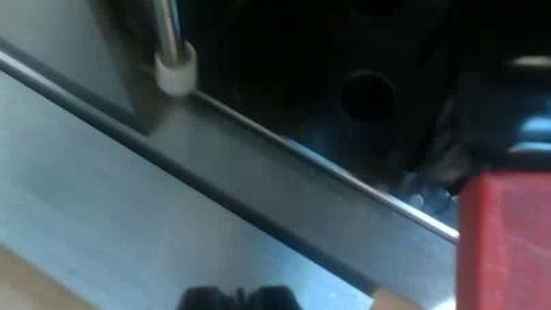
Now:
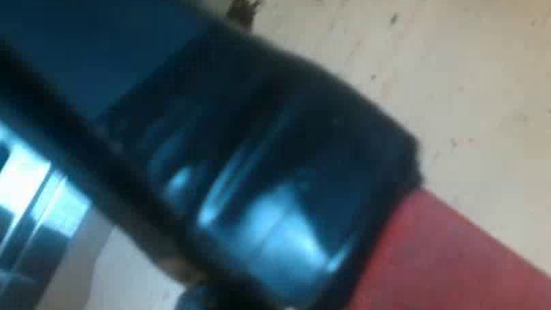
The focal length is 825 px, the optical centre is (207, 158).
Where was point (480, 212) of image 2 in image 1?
out of view
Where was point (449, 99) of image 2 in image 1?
out of view
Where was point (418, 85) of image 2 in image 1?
out of view
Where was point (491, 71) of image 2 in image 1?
out of view
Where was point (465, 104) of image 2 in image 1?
out of view
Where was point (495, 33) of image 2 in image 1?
out of view
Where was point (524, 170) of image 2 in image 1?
out of view
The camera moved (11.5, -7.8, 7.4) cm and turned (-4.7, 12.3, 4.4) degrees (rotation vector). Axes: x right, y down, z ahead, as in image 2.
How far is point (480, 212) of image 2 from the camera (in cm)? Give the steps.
Match in image 1: out of view, so can't triangulate
Estimated depth ~ 30.0 cm
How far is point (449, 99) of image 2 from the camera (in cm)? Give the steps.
Match in image 1: out of view, so can't triangulate
Estimated depth ~ 31.0 cm
